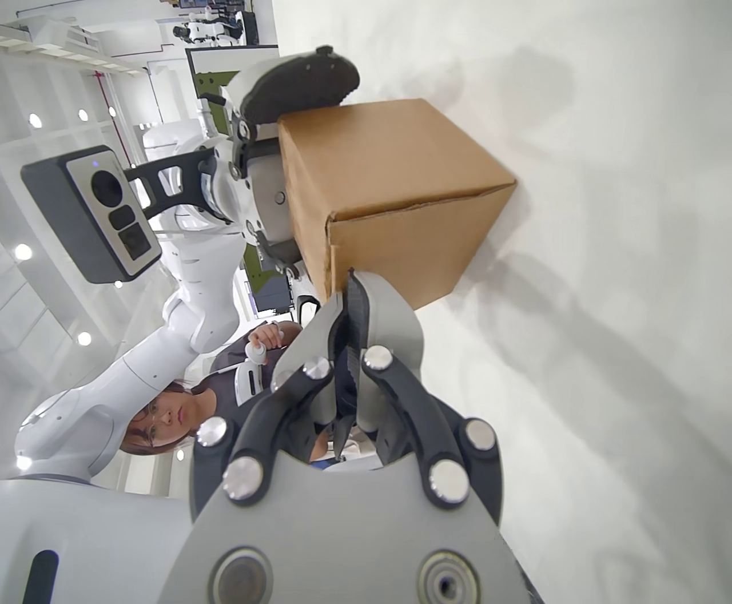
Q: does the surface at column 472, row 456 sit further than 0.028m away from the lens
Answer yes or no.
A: Yes
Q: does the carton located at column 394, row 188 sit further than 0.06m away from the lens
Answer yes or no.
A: Yes
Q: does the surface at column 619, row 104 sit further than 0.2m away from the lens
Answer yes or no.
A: No
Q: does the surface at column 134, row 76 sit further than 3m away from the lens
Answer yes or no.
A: Yes
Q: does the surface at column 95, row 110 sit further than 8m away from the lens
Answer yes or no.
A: No
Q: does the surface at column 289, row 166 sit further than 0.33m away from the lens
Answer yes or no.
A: No
